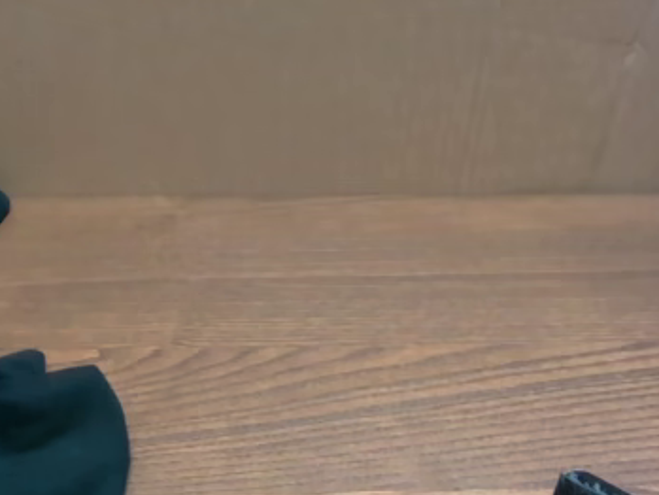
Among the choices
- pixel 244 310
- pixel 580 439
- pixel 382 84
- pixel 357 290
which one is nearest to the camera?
pixel 580 439

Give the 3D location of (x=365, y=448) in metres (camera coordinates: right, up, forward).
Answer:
(0.018, -0.106, 0.322)

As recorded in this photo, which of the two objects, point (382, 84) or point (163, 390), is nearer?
point (163, 390)

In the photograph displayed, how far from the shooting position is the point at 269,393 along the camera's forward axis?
1.158ft

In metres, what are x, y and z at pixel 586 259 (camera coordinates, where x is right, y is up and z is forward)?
(0.209, -0.011, 0.530)

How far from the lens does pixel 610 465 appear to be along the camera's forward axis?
327 millimetres

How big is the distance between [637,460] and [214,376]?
0.765 feet

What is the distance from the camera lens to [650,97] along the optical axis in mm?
637

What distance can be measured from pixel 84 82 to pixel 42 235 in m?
0.144

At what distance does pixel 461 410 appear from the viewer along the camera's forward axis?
1.160 ft

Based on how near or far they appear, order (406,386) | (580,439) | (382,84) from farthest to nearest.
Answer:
1. (382,84)
2. (406,386)
3. (580,439)

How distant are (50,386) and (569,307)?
35.6 centimetres

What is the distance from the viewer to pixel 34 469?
269 millimetres

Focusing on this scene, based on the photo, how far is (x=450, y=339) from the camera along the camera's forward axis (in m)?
0.415

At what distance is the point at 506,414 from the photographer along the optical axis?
355mm

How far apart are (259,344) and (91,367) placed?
111 millimetres

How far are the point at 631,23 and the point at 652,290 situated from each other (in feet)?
0.846

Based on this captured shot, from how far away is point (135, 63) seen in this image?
53.8cm

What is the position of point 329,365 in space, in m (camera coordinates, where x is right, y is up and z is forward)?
(-0.001, -0.073, 0.381)

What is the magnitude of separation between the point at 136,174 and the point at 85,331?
0.236 metres

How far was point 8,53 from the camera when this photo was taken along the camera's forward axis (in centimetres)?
51.6

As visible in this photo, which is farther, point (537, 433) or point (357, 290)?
point (357, 290)
